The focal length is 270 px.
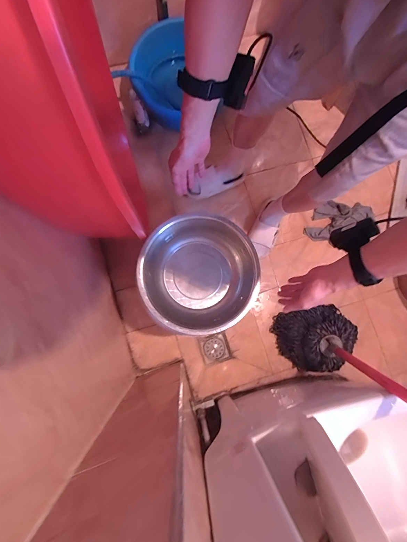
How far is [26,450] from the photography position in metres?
0.300

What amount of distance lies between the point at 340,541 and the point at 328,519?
0.037 meters

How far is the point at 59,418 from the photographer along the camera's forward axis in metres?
0.390

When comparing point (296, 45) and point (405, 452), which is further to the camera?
point (405, 452)

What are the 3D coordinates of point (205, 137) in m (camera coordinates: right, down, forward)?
(0.003, -0.239, 0.488)

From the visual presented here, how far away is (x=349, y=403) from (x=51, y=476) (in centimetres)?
60.6

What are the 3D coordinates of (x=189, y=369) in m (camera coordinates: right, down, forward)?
(-0.054, 0.369, 0.998)

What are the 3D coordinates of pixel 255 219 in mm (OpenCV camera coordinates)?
(211, -209, 1110)

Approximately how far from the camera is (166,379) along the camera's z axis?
980 millimetres

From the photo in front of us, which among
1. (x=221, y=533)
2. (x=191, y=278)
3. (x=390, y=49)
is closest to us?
(x=221, y=533)

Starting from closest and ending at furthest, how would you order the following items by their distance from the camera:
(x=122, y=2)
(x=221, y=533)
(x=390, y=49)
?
(x=221, y=533) → (x=390, y=49) → (x=122, y=2)

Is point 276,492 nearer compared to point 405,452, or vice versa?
point 276,492

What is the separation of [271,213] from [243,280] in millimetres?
505

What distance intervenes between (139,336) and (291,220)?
0.764 metres

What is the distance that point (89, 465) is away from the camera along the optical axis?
0.398 meters

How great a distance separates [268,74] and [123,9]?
864mm

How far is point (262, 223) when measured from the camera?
3.449 ft

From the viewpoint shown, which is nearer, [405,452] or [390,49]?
[390,49]

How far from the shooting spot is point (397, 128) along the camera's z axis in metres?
0.469

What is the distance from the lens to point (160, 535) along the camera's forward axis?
22.7 cm

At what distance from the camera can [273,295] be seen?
3.456 ft

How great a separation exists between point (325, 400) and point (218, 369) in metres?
0.434

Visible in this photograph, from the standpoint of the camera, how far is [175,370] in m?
0.995
